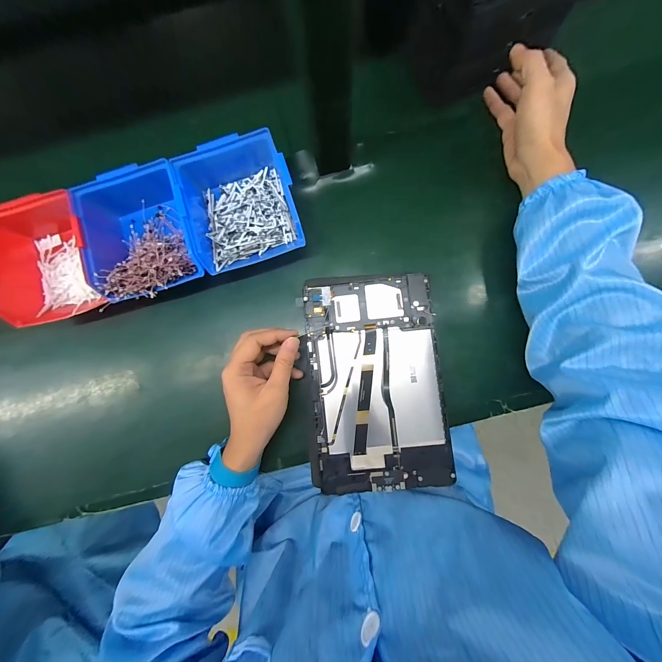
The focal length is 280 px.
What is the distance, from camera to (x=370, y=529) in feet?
0.96

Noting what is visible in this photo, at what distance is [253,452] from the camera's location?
0.30 metres

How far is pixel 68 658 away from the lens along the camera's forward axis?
1.492ft

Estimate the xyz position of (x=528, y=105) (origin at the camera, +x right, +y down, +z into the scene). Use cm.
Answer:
(20.6, -23.5, 29.7)

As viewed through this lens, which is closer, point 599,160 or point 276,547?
point 276,547

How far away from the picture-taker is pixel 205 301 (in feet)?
1.27

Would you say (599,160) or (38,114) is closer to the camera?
(599,160)

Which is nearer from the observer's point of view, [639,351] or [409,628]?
[409,628]

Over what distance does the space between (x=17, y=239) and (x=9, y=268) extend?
46mm

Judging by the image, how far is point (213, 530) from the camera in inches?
11.25

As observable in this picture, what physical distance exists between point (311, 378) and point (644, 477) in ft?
0.91

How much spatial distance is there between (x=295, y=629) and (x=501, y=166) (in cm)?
53.4

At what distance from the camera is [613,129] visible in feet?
1.44

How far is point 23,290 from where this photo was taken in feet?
1.15

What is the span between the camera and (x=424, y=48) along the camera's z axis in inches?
13.99

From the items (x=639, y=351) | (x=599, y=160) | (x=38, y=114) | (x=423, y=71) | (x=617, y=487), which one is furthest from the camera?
(x=38, y=114)

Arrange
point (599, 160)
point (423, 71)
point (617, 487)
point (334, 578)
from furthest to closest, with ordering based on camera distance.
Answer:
point (599, 160) → point (423, 71) → point (334, 578) → point (617, 487)

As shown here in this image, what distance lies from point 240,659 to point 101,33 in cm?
149.5

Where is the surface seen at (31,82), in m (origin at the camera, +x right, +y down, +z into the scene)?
(-0.820, -0.681, 0.779)

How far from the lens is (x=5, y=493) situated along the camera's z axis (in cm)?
37.9

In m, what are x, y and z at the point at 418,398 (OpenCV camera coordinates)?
(0.102, 0.079, 0.333)

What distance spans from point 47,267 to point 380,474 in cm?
50.4

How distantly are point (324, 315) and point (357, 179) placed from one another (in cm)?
19.2
